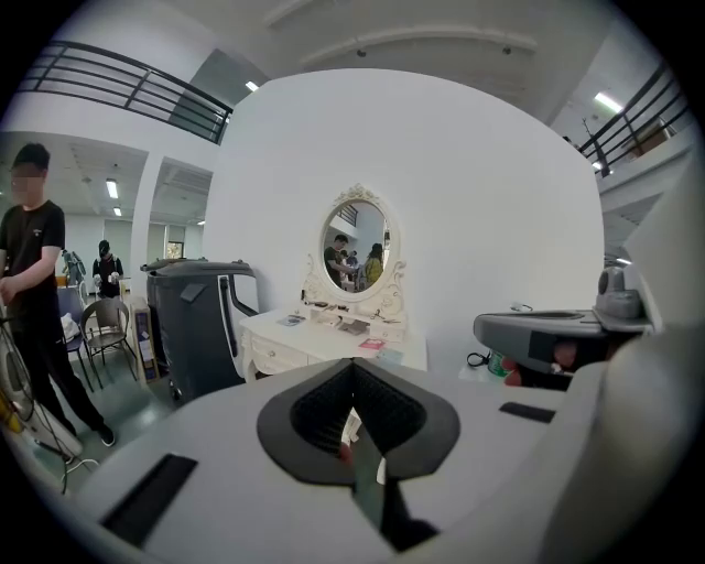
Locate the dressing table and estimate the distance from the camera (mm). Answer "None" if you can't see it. 313,339, 748 millimeters
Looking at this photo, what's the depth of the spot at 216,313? 820 millimeters.
